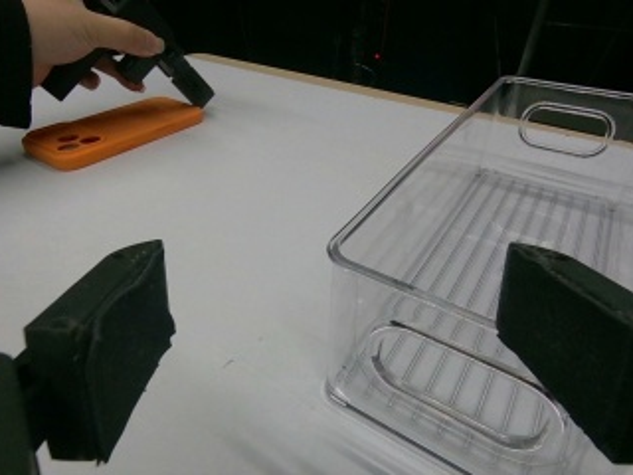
How far is pixel (212,438) to pixel (54,139)? Give it in centimetres. Approx. 29.8cm
What's the distance between pixel (287,420) and pixel (628,113)? Give it in centimetres. Approx. 27.3cm
Which one is more in the foreground, pixel (212,438) or pixel (273,177)? Pixel (212,438)
Of pixel (628,113) and pixel (54,139), which one is farther from the camera? Pixel (54,139)
Which is closer: pixel (287,420), pixel (353,173)? Pixel (287,420)
